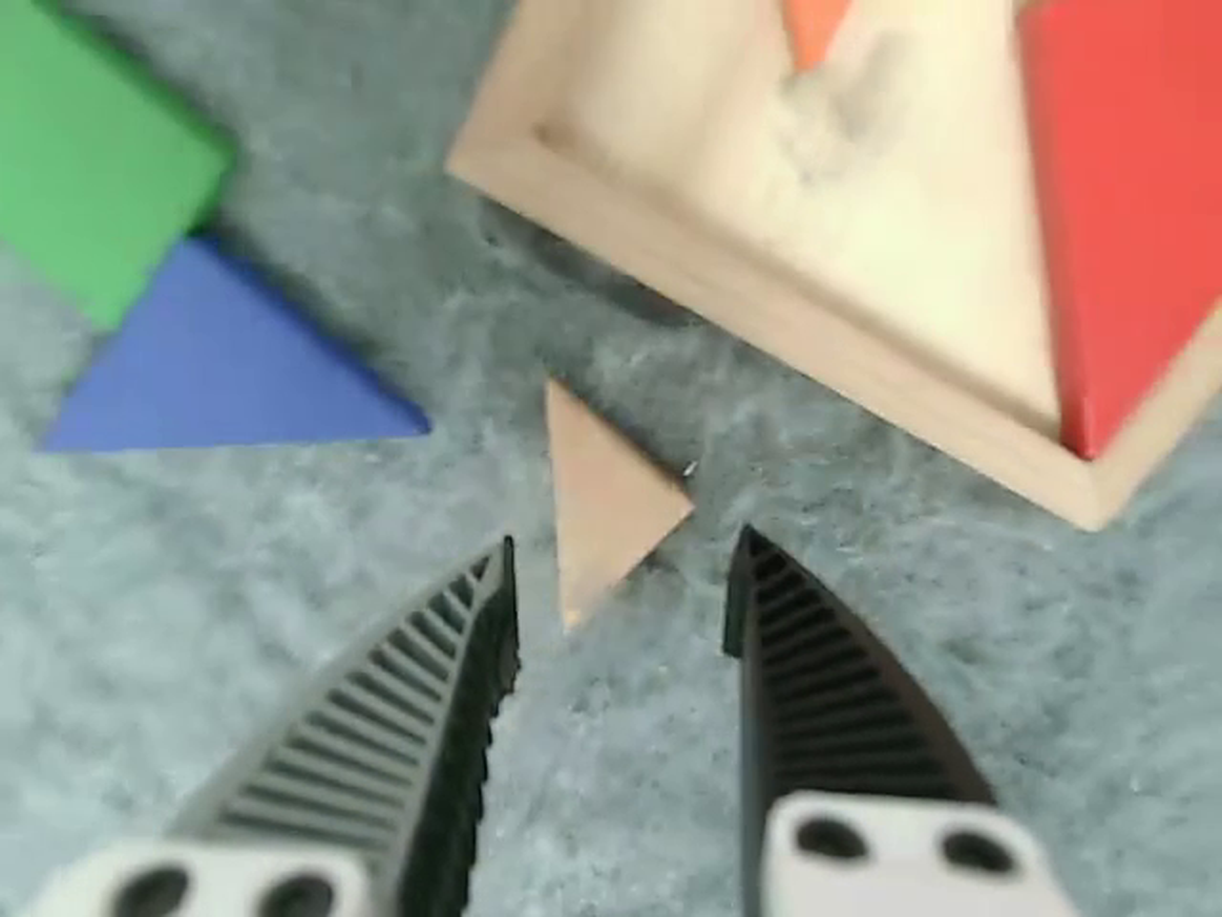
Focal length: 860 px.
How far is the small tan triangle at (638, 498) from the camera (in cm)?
15.3
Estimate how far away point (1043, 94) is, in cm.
12.5
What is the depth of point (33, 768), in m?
0.18
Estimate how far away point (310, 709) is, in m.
0.09
